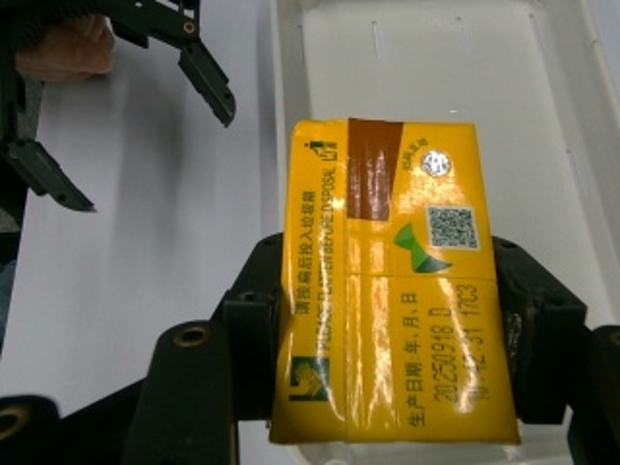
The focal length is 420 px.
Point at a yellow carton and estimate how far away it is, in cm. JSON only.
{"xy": [392, 371], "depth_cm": 7.6}
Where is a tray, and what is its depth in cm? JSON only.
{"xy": [493, 62], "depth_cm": 30.8}
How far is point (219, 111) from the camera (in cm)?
22.7
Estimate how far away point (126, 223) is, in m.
0.268
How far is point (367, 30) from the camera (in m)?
0.316
